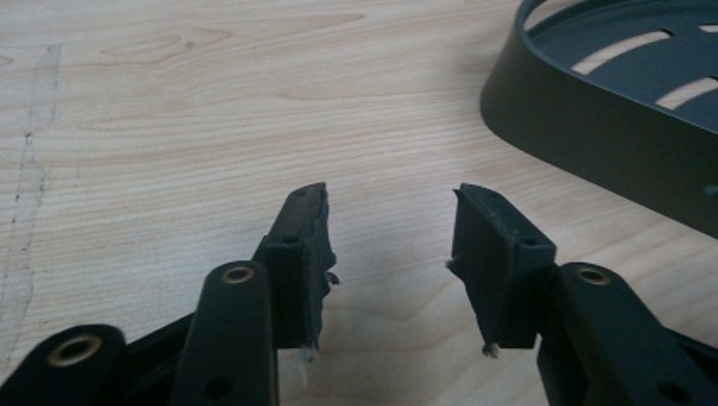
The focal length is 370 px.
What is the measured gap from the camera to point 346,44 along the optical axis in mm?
188

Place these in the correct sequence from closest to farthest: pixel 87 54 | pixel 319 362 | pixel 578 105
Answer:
1. pixel 319 362
2. pixel 578 105
3. pixel 87 54

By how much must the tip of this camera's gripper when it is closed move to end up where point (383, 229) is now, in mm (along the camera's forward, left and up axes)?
(24, 1, -3)

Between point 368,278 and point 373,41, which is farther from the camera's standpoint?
point 373,41

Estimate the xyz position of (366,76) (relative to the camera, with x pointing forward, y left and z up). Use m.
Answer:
(0.177, -0.004, 0.061)

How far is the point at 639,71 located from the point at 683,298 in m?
0.120

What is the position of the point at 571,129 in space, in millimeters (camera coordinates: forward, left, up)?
(142, -84, 29)

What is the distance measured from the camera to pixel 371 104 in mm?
168

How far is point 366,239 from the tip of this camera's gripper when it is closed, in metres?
0.024

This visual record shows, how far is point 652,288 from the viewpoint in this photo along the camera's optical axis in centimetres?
13.1

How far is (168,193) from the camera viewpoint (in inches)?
5.45

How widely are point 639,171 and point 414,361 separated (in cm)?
11.3

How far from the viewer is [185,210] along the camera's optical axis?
135 mm

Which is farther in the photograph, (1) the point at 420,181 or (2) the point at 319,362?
(1) the point at 420,181

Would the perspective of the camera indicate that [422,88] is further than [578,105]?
Yes

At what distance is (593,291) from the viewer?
65 mm

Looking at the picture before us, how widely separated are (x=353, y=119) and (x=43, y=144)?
0.127 metres

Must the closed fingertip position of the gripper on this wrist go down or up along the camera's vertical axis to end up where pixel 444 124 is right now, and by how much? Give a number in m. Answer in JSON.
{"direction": "up", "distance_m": 0.042}

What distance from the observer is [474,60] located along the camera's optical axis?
0.188 m

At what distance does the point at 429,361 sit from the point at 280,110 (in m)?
0.117

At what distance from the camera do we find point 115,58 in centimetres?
17.4

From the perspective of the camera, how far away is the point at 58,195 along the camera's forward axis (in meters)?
0.136

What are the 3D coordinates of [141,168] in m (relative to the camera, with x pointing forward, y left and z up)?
(0.143, 0.085, 0.013)

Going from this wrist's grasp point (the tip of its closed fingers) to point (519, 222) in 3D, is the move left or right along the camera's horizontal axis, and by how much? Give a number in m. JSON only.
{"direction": "right", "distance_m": 0.025}

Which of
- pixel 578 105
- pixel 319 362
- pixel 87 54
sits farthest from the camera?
pixel 87 54

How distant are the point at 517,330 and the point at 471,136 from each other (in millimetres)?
105

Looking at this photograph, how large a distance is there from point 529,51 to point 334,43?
0.317 feet
